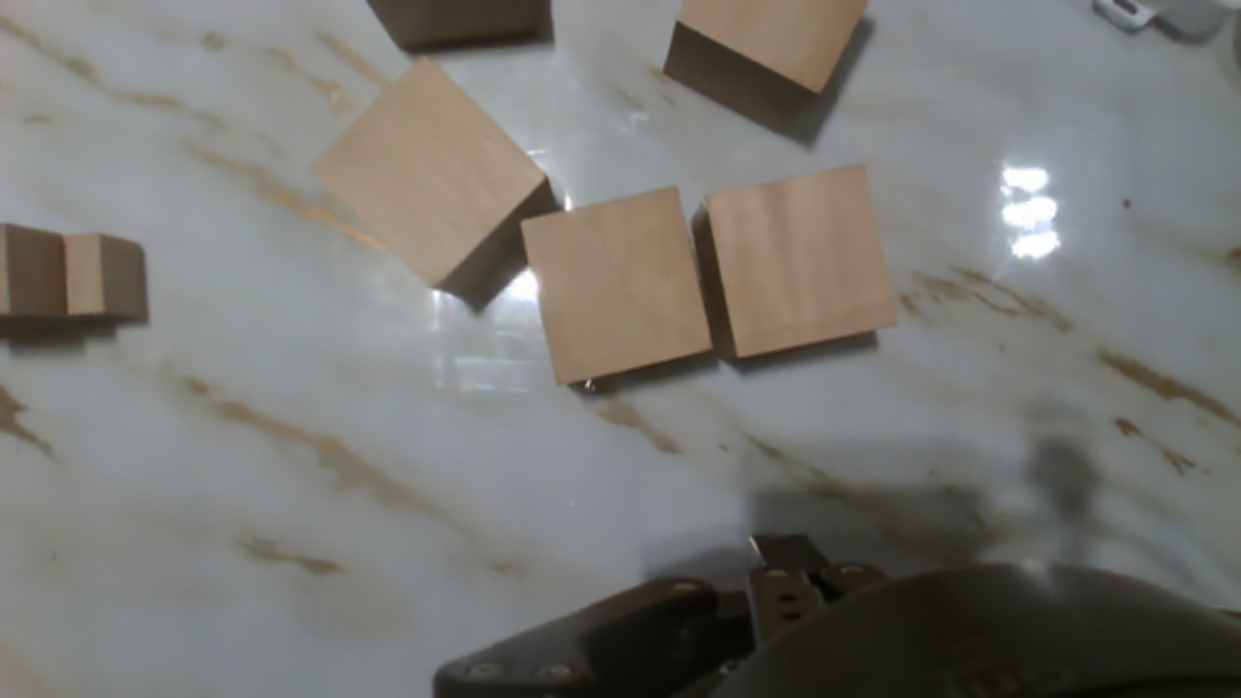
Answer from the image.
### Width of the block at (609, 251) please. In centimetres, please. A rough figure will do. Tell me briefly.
The physical width of the block at (609, 251) comes out to 6 centimetres.

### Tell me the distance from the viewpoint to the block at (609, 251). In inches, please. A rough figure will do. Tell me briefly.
The block at (609, 251) sits 12 inches from the camera.

